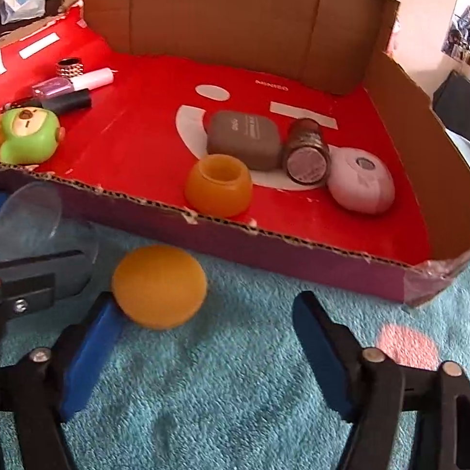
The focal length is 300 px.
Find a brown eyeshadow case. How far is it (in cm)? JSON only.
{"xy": [247, 137], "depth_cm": 17.9}
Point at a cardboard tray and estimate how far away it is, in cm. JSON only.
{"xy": [311, 30], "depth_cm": 25.3}
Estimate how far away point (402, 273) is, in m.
0.100
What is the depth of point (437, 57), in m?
0.922
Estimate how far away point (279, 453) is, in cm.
8.4
